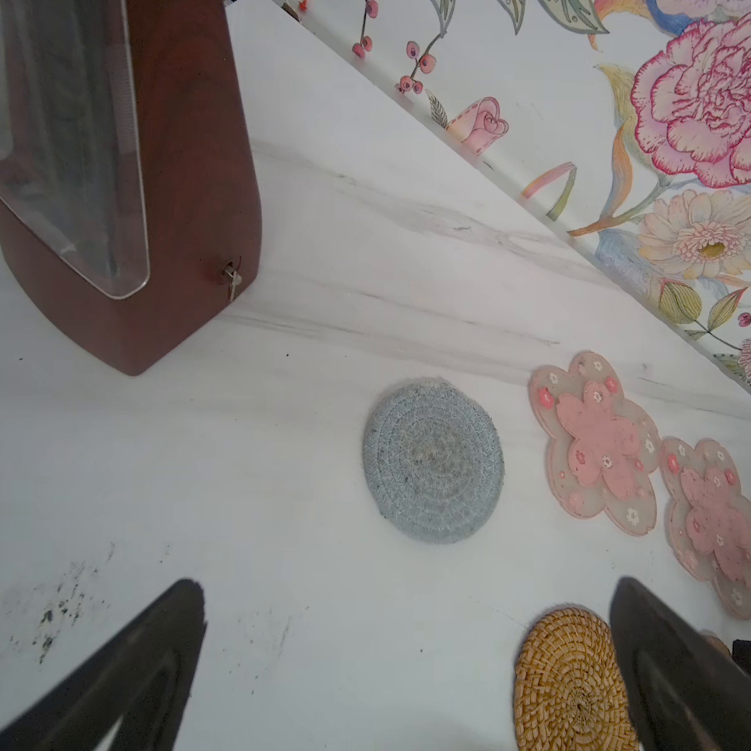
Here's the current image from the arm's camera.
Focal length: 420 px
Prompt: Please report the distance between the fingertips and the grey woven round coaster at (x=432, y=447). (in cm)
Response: approx. 20.1cm

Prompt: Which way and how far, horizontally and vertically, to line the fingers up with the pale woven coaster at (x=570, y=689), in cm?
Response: 10.9cm to the right / 21.5cm down

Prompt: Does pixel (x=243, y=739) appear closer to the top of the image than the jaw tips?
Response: no

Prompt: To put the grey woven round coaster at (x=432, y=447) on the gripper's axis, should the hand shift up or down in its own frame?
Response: down

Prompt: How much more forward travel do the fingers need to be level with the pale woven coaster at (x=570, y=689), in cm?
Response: approx. 9.6cm

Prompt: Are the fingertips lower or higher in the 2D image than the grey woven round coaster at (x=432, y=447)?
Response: lower

